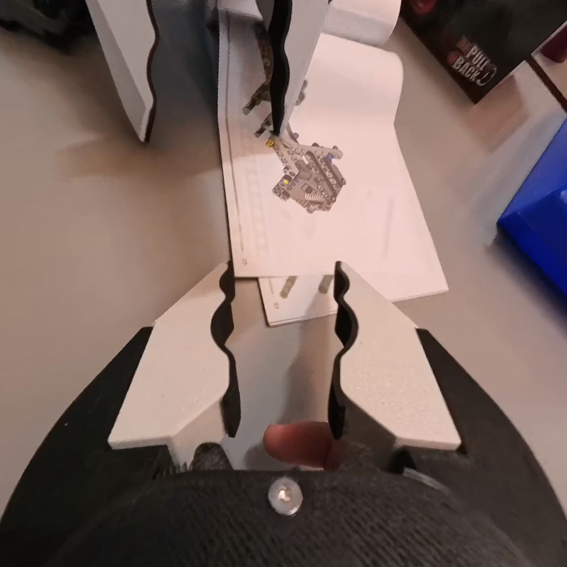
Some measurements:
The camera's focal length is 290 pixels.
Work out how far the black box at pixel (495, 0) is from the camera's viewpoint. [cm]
The black box at pixel (495, 0) sits about 22.3cm away.
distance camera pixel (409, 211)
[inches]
Roughly 8.1in.
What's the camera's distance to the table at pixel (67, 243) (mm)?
136mm from the camera.
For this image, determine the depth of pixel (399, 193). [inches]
Its depth is about 8.1in.
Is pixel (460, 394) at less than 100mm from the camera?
yep
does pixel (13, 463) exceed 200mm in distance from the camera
nope
